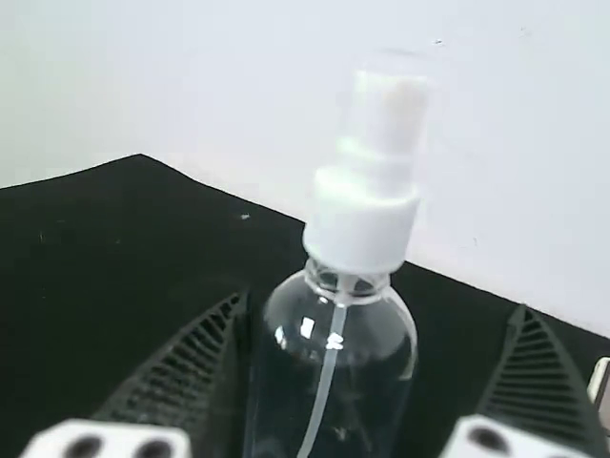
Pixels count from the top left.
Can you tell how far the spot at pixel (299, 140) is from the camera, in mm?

Approx. 358 millimetres

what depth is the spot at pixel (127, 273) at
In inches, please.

Approx. 9.7 inches

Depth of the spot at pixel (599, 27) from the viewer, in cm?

Approx. 23.2 centimetres

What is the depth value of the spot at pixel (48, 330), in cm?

Approx. 20.3 centimetres

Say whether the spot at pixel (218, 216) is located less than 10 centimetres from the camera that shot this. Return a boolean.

False

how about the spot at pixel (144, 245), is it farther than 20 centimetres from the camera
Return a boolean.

True

